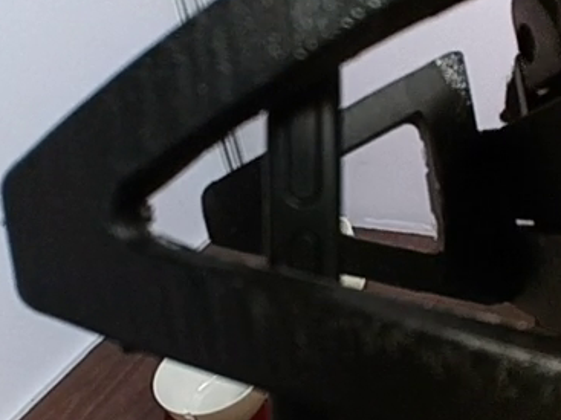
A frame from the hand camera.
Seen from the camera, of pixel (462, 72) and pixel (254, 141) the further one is pixel (254, 141).
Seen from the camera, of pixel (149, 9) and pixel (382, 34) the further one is pixel (149, 9).
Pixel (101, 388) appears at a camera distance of 0.60 metres.
